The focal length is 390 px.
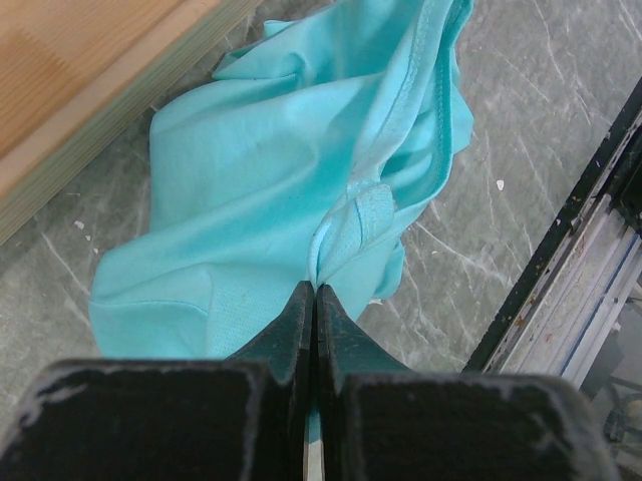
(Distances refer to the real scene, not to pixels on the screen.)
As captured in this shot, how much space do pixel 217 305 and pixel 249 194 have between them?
7.4 centimetres

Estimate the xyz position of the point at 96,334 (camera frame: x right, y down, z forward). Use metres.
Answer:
(-0.142, 0.058, 0.247)

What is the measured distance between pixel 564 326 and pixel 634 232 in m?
0.15

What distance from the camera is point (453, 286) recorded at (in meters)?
0.36

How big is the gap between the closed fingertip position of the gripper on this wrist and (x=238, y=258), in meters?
0.12

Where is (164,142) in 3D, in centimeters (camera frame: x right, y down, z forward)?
(-10.2, -6.6, 25.5)

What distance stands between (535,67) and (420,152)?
10.68 inches

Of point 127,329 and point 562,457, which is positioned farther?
point 127,329

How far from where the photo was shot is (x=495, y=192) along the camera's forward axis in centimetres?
38.6

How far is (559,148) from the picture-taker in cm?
41.5

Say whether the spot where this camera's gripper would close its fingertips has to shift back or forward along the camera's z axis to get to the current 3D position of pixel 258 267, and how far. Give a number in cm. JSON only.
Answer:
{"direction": "forward", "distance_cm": 10.2}

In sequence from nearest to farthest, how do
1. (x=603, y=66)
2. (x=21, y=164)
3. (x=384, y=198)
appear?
1. (x=384, y=198)
2. (x=21, y=164)
3. (x=603, y=66)

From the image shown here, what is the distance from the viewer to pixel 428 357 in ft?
1.15

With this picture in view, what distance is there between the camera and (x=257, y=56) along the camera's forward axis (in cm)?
27.2

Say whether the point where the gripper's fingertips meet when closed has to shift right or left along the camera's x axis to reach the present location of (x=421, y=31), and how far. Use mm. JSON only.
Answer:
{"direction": "right", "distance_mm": 51}

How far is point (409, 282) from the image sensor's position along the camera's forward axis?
35.1cm

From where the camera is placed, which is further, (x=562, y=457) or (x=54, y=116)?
(x=54, y=116)

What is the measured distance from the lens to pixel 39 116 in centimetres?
27.1

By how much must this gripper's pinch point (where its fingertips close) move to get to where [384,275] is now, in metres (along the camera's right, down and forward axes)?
(0.050, 0.007, 0.163)

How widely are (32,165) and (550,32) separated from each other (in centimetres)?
50.0

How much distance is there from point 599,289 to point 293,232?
358 millimetres

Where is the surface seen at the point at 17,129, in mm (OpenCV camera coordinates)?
(-208, -78, 267)

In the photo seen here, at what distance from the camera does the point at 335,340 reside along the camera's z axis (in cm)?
9.0

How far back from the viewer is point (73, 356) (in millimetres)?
270

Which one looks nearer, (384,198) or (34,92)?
(384,198)

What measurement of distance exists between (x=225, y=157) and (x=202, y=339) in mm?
117

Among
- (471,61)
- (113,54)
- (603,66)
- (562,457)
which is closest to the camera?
(562,457)
